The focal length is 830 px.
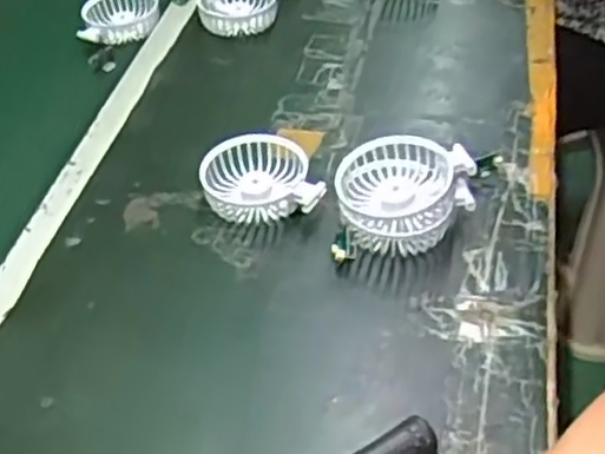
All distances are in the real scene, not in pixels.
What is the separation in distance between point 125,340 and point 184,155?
0.204m

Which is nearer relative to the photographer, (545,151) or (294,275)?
(294,275)

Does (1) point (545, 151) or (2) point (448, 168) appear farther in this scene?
(1) point (545, 151)

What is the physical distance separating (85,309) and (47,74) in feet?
1.234

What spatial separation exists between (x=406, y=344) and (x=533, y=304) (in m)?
0.099

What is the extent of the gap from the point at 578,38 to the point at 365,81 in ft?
1.320

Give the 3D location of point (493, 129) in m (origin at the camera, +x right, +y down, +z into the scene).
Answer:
(0.174, -0.090, 0.764)

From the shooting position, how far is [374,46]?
2.855 feet

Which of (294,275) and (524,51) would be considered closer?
(294,275)

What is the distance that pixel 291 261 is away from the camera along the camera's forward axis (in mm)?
659

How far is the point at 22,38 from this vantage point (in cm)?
87.8

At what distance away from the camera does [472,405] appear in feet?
1.840

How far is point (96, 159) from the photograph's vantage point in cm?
75.3

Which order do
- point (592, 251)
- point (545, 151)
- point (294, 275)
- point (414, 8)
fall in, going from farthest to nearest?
point (592, 251)
point (414, 8)
point (545, 151)
point (294, 275)

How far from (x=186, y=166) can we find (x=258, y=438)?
0.273m

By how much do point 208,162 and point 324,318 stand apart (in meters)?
0.177

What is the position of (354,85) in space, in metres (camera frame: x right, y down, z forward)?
(0.051, -0.140, 0.818)

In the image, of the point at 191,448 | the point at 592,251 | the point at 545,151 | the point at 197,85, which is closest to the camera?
the point at 191,448

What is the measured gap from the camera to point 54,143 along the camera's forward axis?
0.944m

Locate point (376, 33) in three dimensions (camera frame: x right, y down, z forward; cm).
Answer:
(8.0, -20.8, 89.1)

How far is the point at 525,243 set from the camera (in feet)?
2.163

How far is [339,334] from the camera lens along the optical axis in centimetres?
60.4

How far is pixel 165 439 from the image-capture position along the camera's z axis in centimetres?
54.9
